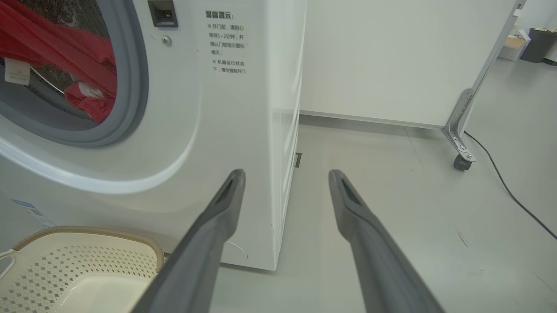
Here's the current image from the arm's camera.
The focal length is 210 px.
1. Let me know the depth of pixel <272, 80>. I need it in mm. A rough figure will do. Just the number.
179
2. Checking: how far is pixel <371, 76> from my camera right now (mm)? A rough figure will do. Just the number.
706
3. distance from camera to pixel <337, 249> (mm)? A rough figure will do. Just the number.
477
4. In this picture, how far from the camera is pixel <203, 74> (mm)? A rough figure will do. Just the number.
177
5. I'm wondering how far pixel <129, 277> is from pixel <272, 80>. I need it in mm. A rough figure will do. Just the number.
465
